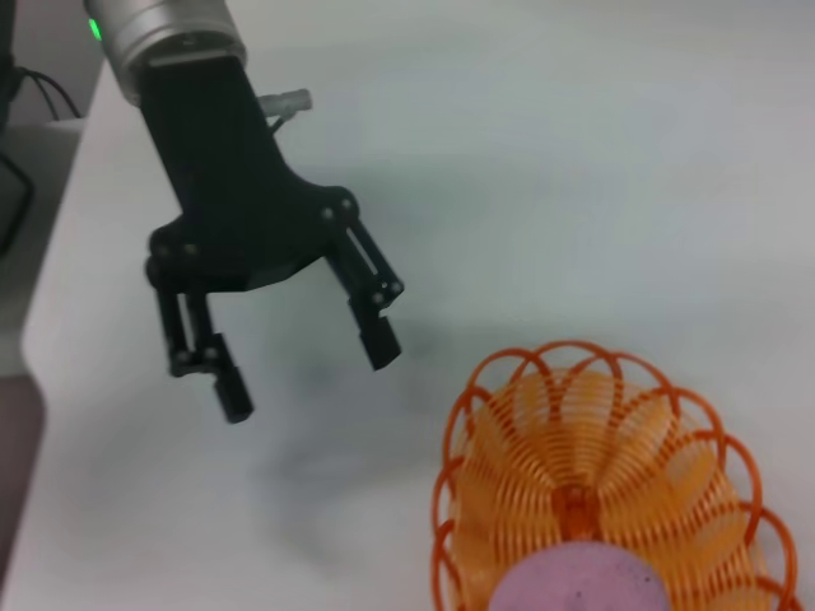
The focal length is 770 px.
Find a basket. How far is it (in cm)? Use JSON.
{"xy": [599, 472], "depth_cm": 33.0}
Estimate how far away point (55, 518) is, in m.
0.338
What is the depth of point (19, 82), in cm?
85.2
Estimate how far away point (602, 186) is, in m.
0.474
